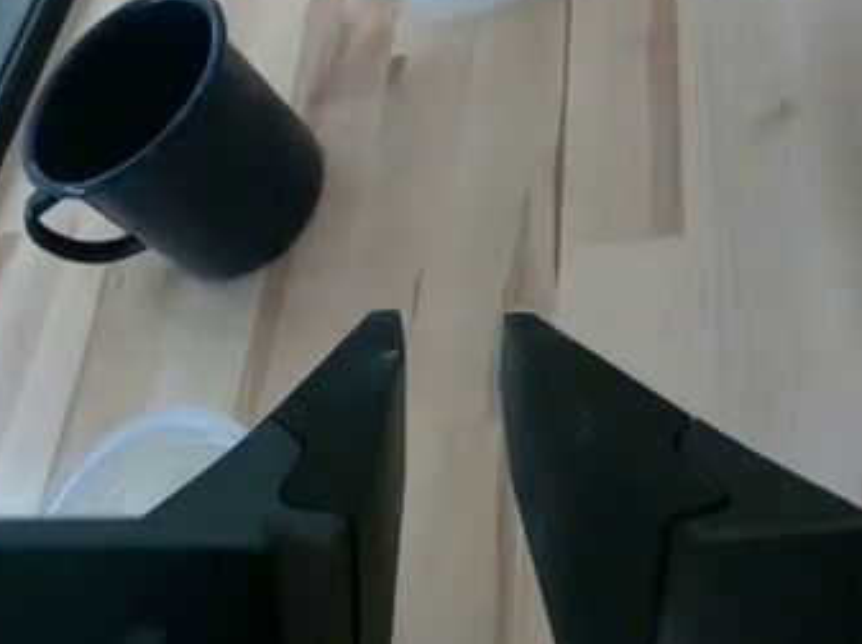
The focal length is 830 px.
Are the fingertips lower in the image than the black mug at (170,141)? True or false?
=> true
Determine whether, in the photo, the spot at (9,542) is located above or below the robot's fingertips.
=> below
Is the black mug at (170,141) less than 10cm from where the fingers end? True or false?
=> false
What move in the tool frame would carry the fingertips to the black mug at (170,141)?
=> left 8.6cm, down 2.6cm and forward 19.3cm
